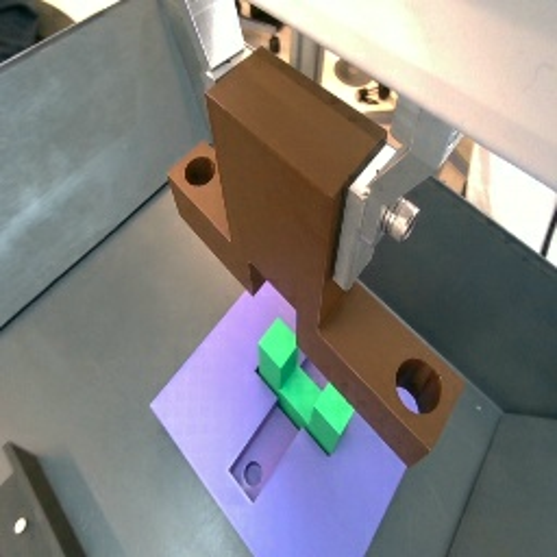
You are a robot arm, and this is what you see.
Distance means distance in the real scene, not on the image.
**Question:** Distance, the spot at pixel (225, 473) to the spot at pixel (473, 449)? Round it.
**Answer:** Approximately 12 inches

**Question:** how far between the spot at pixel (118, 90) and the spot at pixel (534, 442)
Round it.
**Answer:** Approximately 25 inches

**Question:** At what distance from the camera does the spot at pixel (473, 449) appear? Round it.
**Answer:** Approximately 16 inches

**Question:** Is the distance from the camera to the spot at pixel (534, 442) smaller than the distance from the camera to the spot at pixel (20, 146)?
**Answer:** Yes

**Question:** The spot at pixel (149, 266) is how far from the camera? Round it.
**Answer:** Approximately 19 inches

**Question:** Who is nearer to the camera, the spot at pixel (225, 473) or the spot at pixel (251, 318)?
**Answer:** The spot at pixel (225, 473)

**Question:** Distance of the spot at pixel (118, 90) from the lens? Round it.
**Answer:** Approximately 20 inches

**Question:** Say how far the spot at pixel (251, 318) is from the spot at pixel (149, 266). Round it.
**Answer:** Approximately 7 inches

